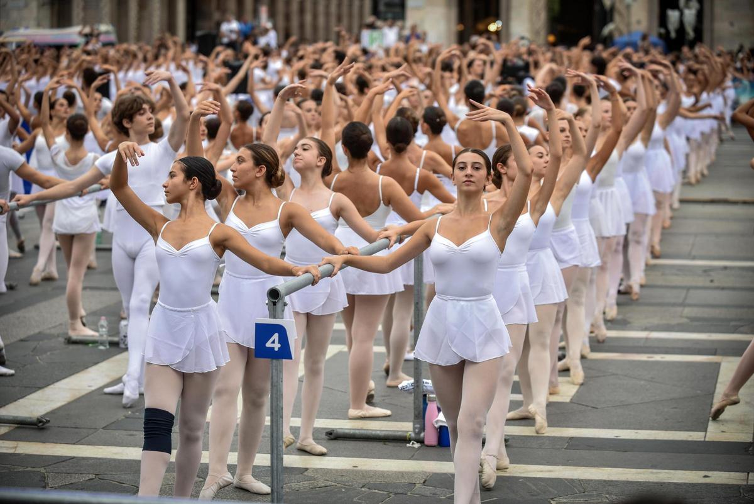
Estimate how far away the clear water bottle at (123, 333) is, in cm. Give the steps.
Endpoints: (123, 318), (122, 348)
Physical size ≈ 28.4 cm
Apparent size = √((123 - 122)² + (348 - 318)²) = 30 px
Focal length ≈ 2230 px
Depth = focal length · physical size / apparent size = 2230 · 28.4 / 30 = 2111.1 cm
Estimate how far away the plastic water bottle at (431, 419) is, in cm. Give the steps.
Endpoints: (432, 394), (430, 446)
Physical size ≈ 35.7 cm
Apparent size = √((432 - 430)² + (446 - 394)²) = 52 px
Depth = focal length · physical size / apparent size = 2230 · 35.7 / 52 = 1531.0 cm
